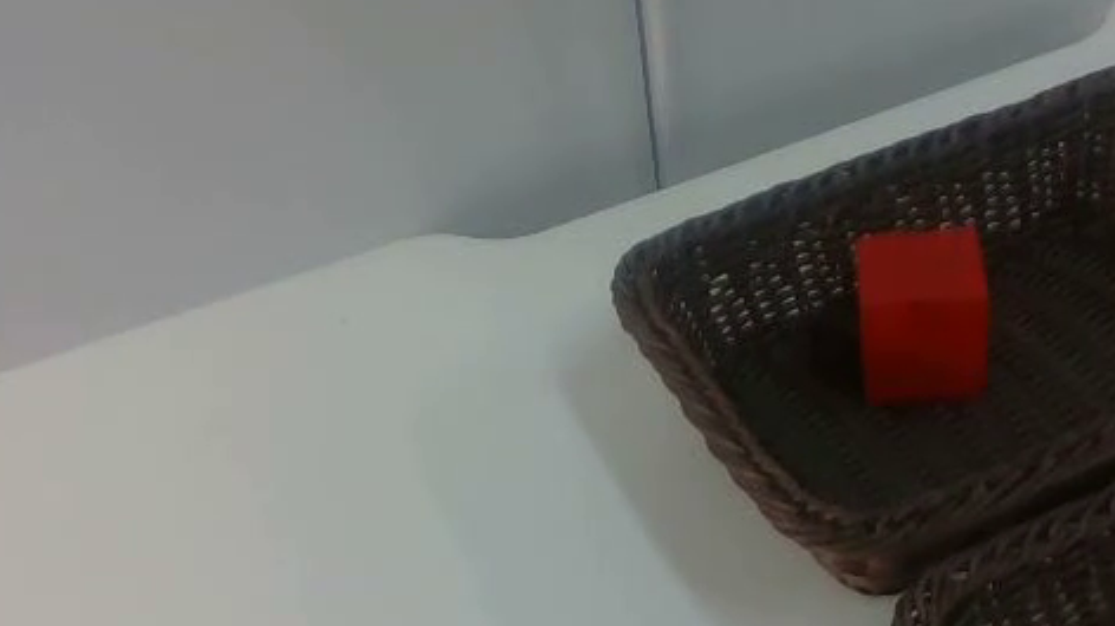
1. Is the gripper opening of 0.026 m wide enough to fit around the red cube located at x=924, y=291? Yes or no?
No.
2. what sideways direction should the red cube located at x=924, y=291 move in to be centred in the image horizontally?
Left.
